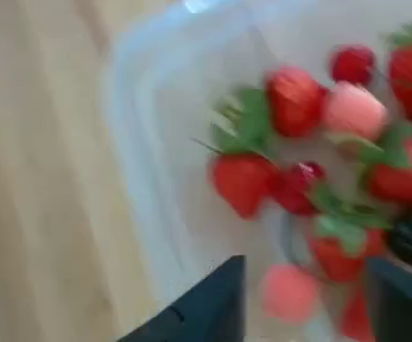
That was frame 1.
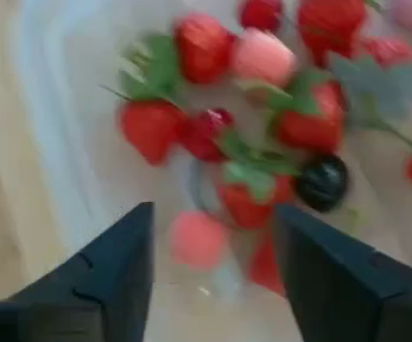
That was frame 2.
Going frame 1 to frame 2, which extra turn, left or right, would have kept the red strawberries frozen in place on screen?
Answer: Left.
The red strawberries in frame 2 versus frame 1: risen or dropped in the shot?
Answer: Risen.
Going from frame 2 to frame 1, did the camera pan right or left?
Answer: Left.
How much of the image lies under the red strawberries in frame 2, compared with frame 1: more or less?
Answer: More.
